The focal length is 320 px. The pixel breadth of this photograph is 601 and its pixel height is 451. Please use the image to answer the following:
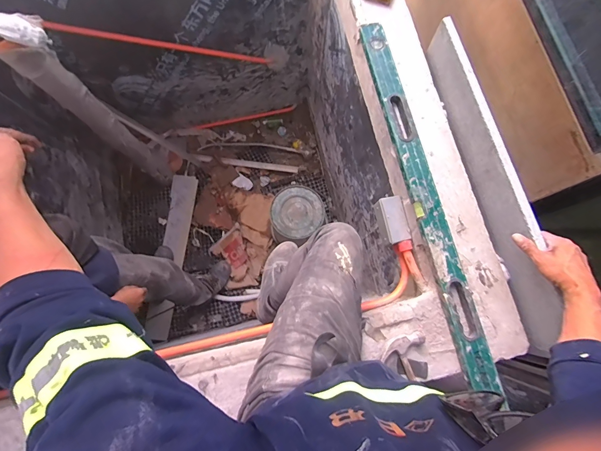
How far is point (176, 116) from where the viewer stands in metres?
1.881

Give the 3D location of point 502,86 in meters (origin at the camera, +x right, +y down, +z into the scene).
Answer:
(0.564, -0.388, 0.884)

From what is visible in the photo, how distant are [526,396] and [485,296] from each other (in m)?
0.618

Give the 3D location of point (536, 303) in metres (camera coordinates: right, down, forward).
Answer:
(0.488, 0.162, 0.655)

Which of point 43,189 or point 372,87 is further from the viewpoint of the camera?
point 43,189

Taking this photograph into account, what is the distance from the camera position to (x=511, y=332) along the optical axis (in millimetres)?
683

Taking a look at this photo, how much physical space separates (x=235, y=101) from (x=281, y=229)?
36.05 inches

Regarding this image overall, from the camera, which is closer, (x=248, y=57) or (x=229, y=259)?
(x=248, y=57)

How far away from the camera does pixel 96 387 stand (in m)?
0.200

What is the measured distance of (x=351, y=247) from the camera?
66.1 centimetres

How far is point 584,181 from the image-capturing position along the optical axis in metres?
0.700

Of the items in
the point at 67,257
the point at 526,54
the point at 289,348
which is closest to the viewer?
the point at 67,257

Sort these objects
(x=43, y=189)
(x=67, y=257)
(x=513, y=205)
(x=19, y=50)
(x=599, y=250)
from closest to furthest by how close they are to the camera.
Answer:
(x=67, y=257)
(x=513, y=205)
(x=19, y=50)
(x=43, y=189)
(x=599, y=250)

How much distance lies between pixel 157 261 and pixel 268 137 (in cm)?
116.5

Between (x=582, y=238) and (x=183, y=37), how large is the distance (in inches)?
79.09

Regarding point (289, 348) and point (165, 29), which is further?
point (165, 29)

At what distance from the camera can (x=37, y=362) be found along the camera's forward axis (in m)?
0.238

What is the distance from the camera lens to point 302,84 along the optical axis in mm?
1902

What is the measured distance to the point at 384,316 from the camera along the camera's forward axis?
678 millimetres

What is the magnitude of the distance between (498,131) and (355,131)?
0.508 meters

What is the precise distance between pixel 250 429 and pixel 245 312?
5.197ft

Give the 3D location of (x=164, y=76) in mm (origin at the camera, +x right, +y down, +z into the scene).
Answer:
(-665, -727, 1545)

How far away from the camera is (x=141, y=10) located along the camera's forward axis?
120.2cm
